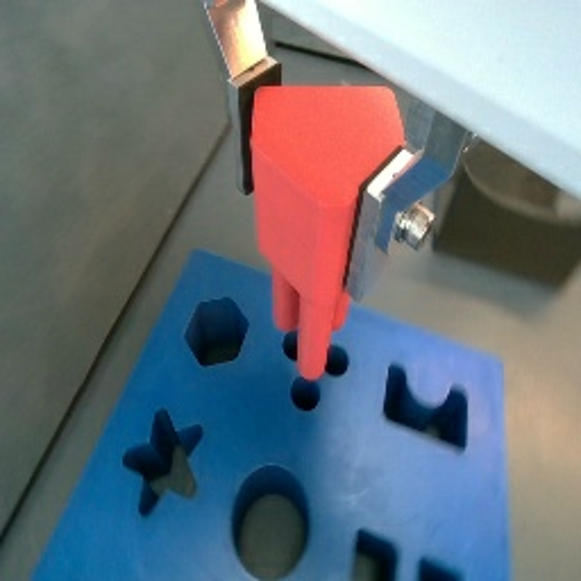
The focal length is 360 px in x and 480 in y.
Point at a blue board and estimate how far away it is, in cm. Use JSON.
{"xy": [396, 457], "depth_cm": 20.3}
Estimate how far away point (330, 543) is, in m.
0.182
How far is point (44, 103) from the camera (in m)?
0.269
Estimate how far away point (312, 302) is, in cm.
14.4
